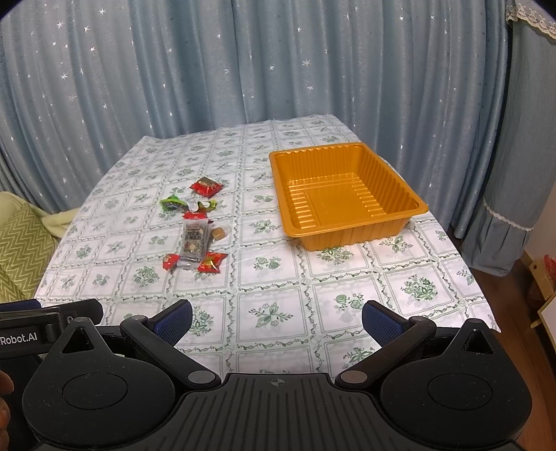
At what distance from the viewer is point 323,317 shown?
30.8 cm

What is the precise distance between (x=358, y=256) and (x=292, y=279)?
0.104 m

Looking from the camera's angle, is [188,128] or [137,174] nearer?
[137,174]

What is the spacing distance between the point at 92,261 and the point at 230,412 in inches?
20.71

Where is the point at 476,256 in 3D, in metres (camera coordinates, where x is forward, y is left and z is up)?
(1.139, -1.108, -0.092)

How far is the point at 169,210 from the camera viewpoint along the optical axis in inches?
20.71

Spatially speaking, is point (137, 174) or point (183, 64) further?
point (183, 64)

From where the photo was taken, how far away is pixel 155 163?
72.8 cm

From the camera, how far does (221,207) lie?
50.9 cm

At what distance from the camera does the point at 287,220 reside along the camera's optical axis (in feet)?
1.158

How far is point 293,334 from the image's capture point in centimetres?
29.5

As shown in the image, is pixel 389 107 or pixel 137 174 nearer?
pixel 137 174

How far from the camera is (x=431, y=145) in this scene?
111.0cm

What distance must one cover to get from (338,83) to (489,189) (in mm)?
932

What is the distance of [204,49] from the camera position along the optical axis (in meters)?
0.714

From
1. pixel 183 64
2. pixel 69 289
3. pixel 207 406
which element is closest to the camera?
pixel 207 406

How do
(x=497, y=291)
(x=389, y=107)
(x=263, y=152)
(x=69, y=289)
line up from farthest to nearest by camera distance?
(x=497, y=291), (x=389, y=107), (x=263, y=152), (x=69, y=289)

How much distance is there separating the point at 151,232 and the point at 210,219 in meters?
0.125

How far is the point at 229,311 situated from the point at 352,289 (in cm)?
16.5

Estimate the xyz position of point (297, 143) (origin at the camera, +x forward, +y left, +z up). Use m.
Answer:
(0.707, -0.059, 0.278)

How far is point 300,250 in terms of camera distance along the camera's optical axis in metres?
0.397

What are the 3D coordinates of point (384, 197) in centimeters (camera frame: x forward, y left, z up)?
(44.1, -19.5, 7.8)

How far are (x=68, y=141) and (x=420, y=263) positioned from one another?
140.1 centimetres
